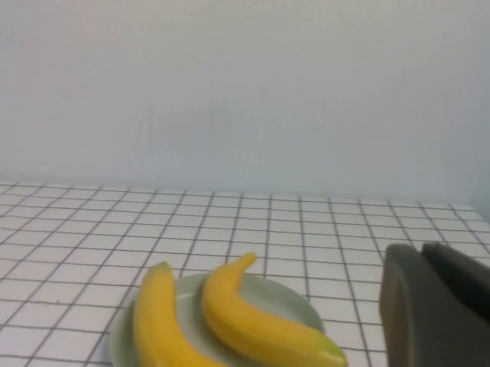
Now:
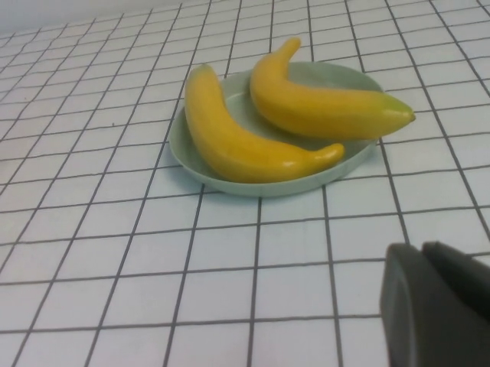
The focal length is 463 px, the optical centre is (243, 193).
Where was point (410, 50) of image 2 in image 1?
[352, 282]
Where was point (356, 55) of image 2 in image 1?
[304, 276]
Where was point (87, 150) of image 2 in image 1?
[22, 326]
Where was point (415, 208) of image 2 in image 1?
out of view
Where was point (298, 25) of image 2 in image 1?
[257, 235]
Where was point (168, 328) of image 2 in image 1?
out of view
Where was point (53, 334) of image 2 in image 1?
out of view
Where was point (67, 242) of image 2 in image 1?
out of view
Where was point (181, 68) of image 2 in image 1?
[141, 253]
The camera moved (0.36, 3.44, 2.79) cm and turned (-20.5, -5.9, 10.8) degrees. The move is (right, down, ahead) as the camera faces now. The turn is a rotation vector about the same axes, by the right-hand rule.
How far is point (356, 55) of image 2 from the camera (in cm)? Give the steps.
In image 1: (304, 276)
Lens distortion: small
With the camera's turn undone = (304, 276) rotated by (20.5, 5.9, -10.8) degrees = (353, 91)
Disparity in y = 91 - 55 = 36 px
Pixels from centre = 91 - 193 = -102 px
Depth = (focal length · move down - pixels from centre · move ahead) / disparity = (463 · 3.44 - (-102) · 2.79) / 36 = (1592.72 - (-284.58)) / 36 = 1877.3 / 36 = 52.1 cm
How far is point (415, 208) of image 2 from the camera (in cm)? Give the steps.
In image 1: out of view, so can't triangulate
Depth ≈ 32.7 cm
